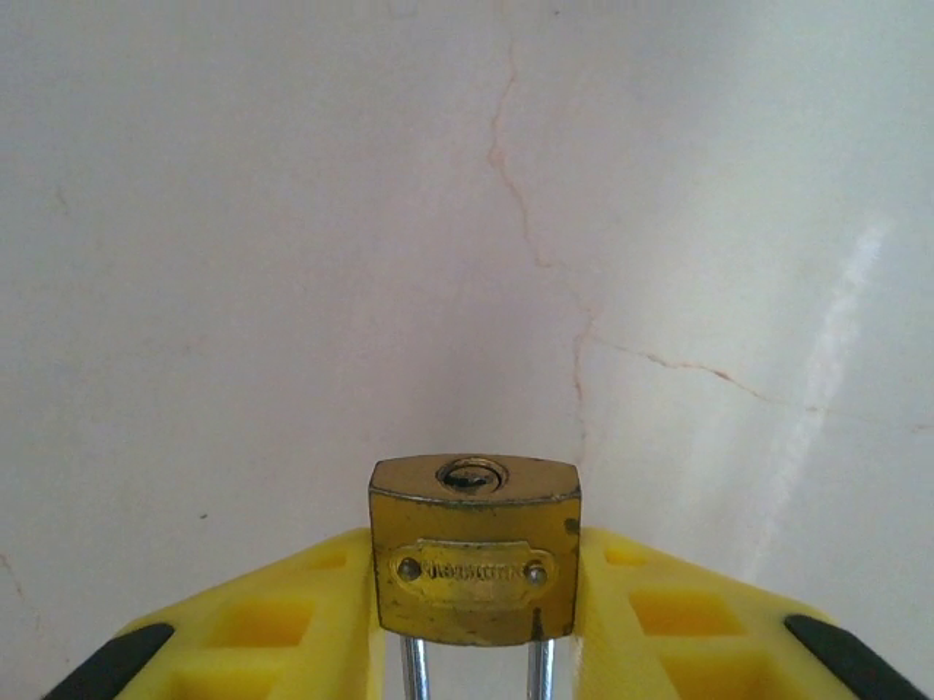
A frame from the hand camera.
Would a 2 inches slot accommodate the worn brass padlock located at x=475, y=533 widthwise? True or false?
true

